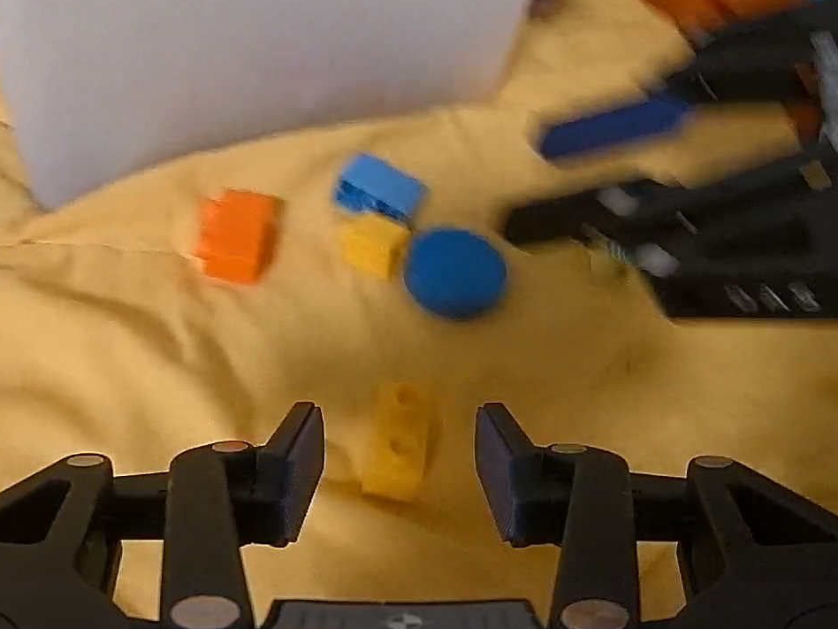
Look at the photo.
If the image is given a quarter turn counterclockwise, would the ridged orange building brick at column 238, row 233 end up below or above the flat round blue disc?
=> below
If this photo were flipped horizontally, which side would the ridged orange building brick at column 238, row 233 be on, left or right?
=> right
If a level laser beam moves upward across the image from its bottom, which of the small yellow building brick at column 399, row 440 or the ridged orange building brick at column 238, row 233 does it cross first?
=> the small yellow building brick
